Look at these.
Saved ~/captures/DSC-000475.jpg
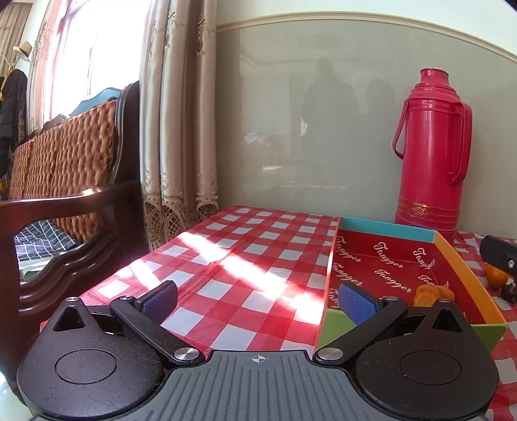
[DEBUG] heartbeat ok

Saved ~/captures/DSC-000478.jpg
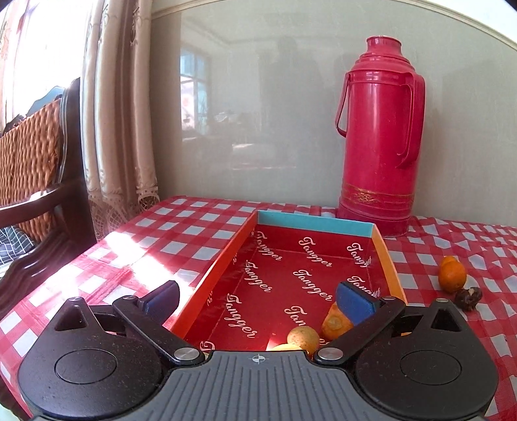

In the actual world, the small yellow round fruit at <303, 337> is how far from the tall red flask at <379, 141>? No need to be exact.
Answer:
approximately 13 in
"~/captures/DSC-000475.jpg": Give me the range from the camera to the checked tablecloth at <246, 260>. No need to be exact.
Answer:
approximately 14 in
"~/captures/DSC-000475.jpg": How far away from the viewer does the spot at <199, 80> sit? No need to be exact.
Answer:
approximately 22 in
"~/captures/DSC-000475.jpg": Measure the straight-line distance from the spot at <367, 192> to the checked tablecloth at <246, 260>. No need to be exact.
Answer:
approximately 15 in
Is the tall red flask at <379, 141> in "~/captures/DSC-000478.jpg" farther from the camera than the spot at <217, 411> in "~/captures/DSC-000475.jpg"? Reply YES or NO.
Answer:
YES
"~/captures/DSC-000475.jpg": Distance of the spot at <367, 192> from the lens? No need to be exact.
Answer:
approximately 22 in
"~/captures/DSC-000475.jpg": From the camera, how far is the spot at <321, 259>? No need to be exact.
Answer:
approximately 14 in
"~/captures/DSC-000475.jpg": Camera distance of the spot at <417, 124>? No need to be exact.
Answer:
approximately 15 in
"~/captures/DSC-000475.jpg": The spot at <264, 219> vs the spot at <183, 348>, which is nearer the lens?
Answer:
the spot at <183, 348>
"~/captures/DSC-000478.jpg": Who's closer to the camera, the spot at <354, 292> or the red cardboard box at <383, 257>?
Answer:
the spot at <354, 292>
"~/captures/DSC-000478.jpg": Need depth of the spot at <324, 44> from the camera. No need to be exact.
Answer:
approximately 18 in
